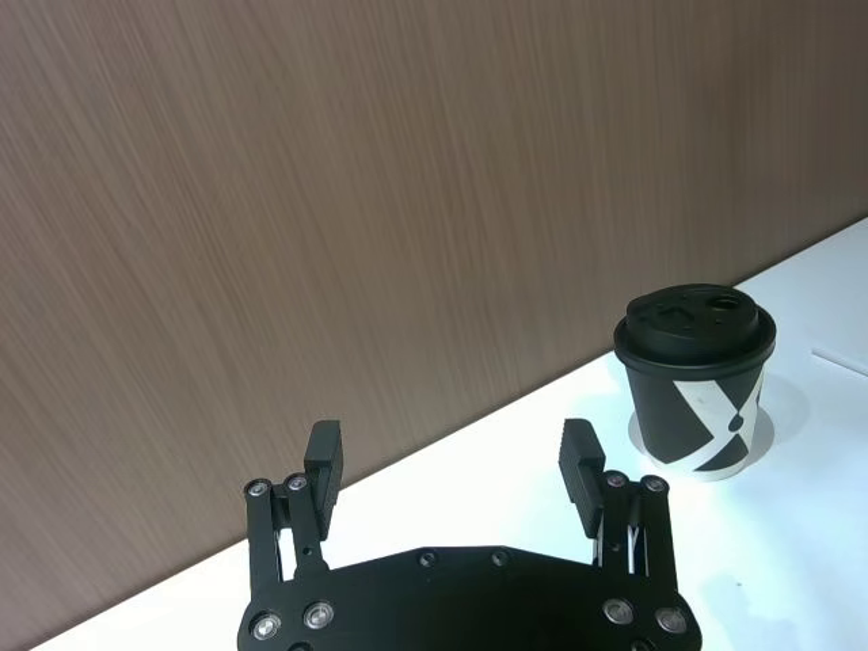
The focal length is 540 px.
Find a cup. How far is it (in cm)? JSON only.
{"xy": [695, 345], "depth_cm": 28.9}
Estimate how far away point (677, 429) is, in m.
0.319
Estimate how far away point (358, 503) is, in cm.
40.4
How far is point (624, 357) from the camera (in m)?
0.316
